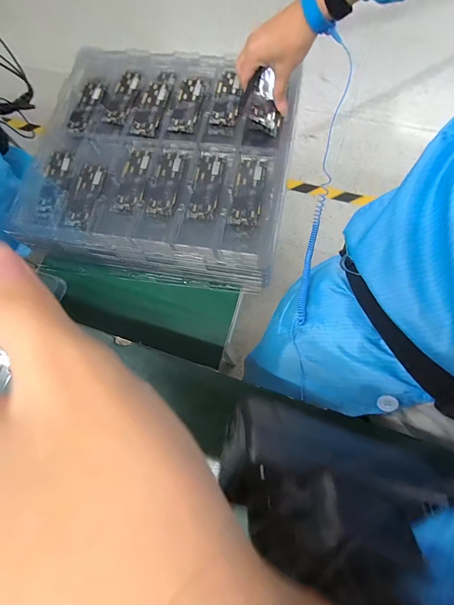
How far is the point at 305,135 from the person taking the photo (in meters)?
1.160

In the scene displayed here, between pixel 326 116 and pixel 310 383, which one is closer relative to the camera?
pixel 310 383

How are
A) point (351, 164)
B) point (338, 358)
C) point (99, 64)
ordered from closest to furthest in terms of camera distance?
point (338, 358) < point (99, 64) < point (351, 164)

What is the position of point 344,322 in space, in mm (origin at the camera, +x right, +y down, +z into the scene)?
(135, 23, 350)

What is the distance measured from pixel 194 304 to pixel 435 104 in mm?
1205

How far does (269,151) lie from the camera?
0.495m

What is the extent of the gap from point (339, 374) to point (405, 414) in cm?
7.3

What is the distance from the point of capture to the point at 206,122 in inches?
20.75

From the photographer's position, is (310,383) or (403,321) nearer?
(403,321)

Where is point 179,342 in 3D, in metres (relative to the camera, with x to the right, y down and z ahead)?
(-0.081, 0.070, 0.521)

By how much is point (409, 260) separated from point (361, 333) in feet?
0.297

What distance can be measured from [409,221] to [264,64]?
1.122 ft

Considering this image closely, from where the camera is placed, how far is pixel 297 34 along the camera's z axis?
415 millimetres

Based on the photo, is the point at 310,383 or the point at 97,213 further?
the point at 97,213

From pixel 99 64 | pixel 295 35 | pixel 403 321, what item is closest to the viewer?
pixel 403 321

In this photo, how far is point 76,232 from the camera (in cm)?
49.7

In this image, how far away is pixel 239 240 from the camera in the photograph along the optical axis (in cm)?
48.2

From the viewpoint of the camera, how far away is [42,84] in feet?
4.104

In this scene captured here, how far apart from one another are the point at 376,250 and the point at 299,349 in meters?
0.141

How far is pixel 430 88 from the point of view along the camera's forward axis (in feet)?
3.661

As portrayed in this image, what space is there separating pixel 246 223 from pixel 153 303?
219mm

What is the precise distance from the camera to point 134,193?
50.6 centimetres

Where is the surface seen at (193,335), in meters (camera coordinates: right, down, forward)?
(-0.059, 0.057, 0.526)
